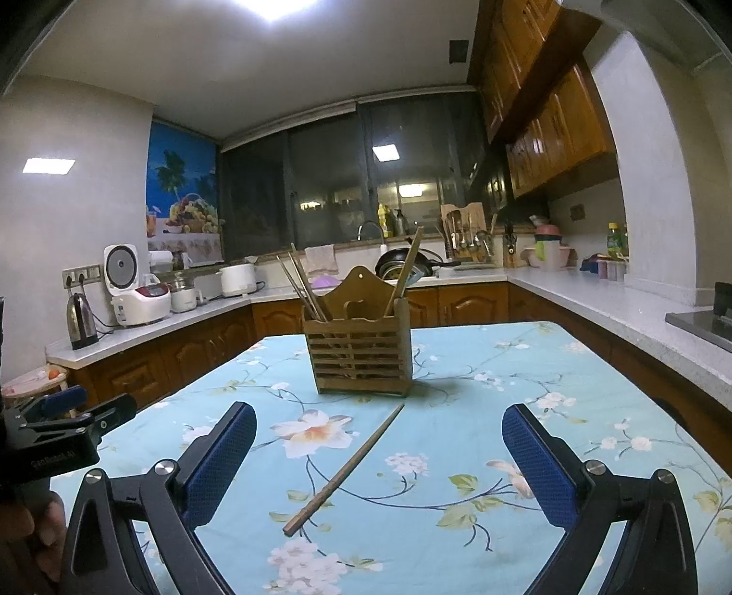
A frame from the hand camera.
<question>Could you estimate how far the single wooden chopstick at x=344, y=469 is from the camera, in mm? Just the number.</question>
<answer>254</answer>
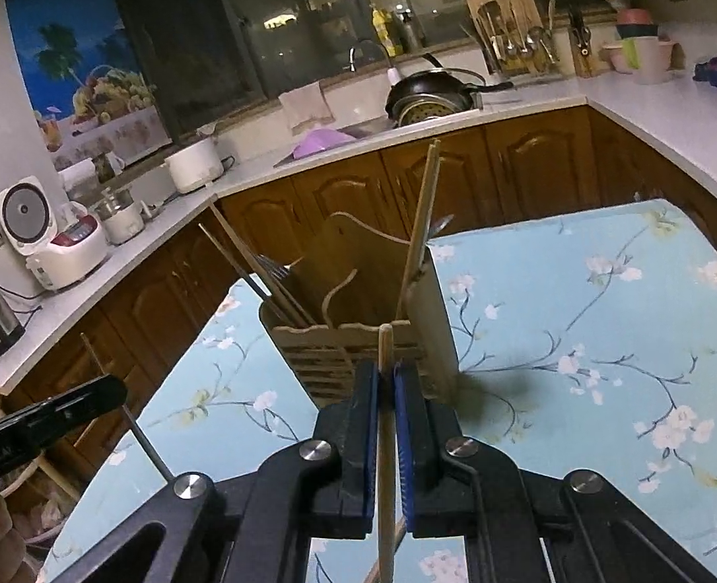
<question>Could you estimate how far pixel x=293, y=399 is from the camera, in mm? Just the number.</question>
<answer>447</answer>
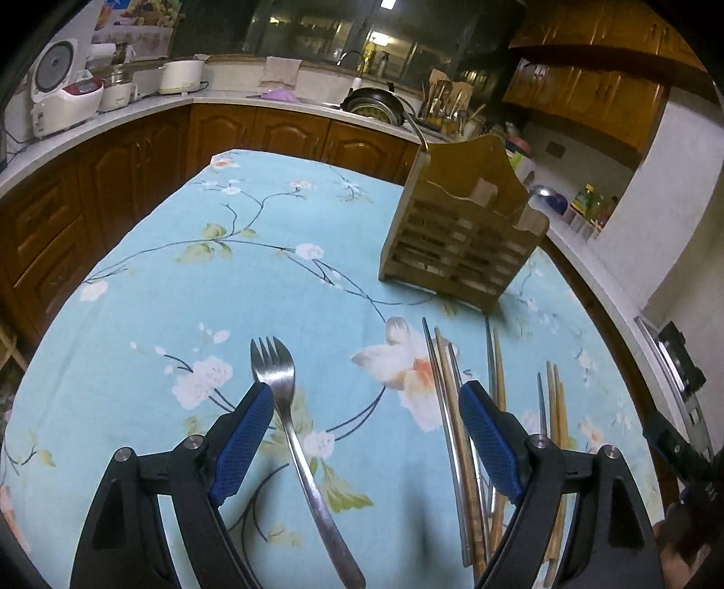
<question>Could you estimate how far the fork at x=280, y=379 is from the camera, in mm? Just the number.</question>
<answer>179</answer>
